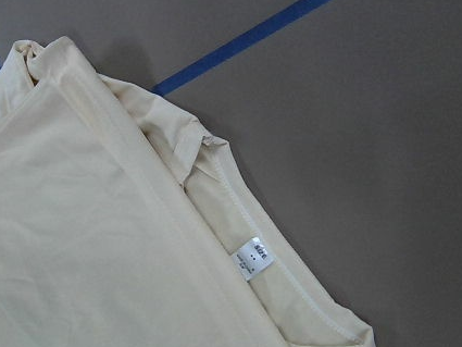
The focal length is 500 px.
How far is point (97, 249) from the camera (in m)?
0.40
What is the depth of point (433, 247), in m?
0.29
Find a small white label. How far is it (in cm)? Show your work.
Position in the image: (252, 259)
Edges: (242, 246), (261, 270)
Span in the image = sqrt((261 - 242)**2 + (270 - 246)**2) = 31 px
True span ~ 2.0 cm
Depth = focal length * true span / span in the image = 500 * 2.0 / 31 = 32.3 cm
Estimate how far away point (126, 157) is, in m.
0.36
